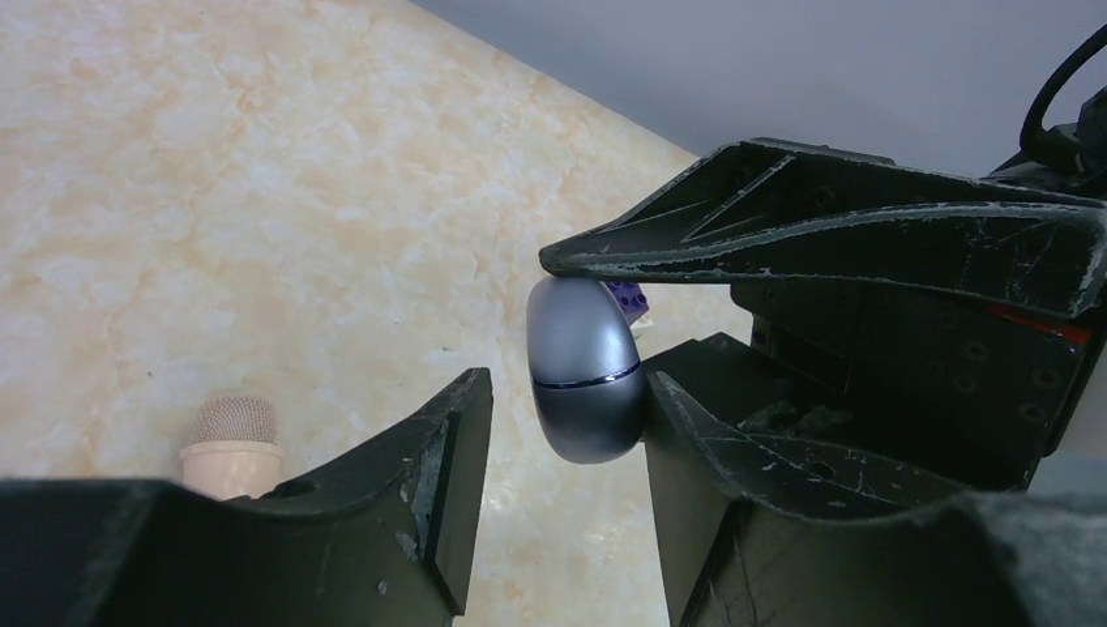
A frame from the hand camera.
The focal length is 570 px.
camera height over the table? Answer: About 37 centimetres.
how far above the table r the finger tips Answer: About 25 centimetres.
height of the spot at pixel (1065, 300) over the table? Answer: About 33 centimetres.
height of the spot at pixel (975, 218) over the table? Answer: About 33 centimetres.
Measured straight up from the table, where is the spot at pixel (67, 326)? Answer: About 0 centimetres.
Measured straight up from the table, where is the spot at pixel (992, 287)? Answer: About 32 centimetres.
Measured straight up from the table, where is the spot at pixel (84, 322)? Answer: About 0 centimetres.
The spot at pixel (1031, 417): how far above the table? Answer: About 30 centimetres.
